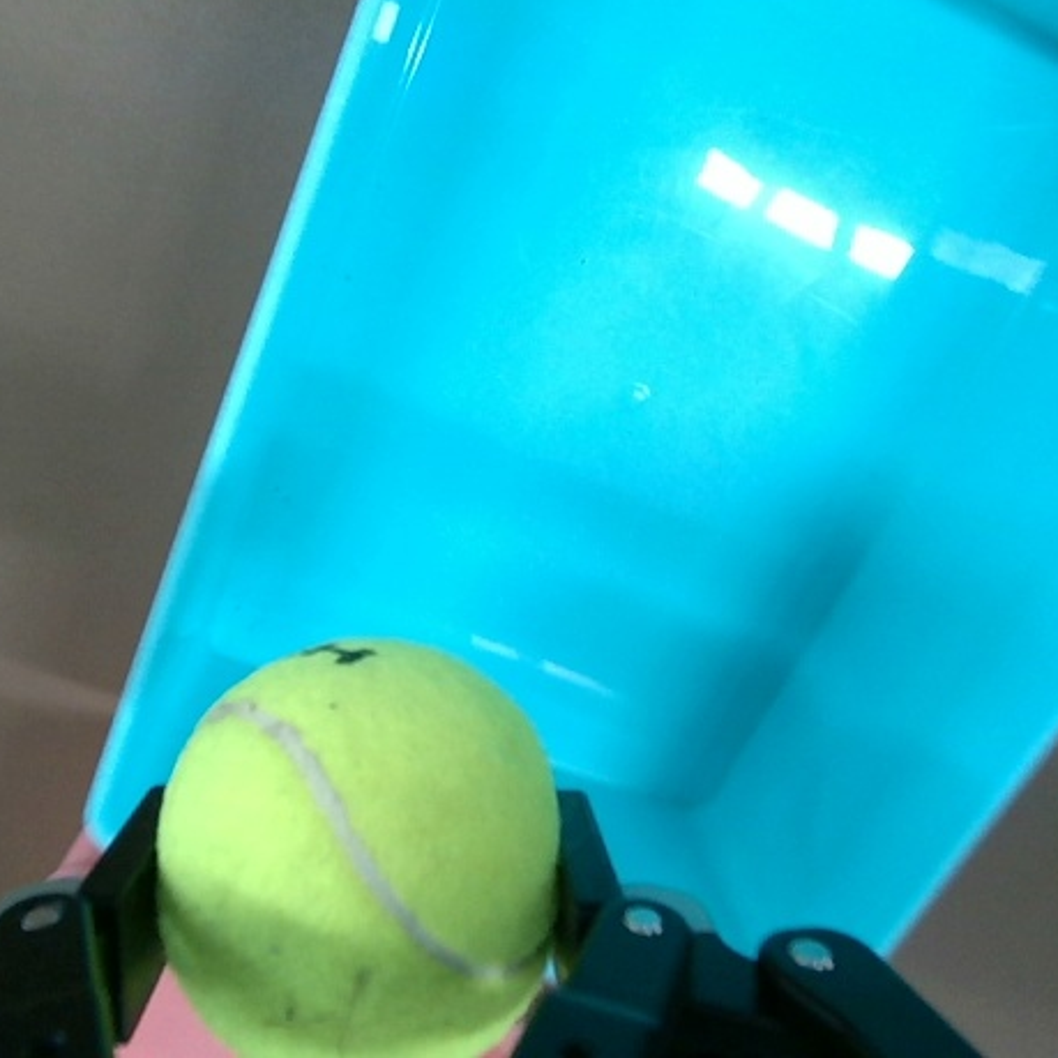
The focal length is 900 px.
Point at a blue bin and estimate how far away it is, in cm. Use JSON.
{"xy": [699, 376], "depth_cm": 31.6}
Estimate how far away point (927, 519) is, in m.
0.31
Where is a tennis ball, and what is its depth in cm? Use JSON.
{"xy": [358, 844], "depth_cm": 11.7}
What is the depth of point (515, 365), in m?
0.31
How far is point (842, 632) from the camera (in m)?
0.33
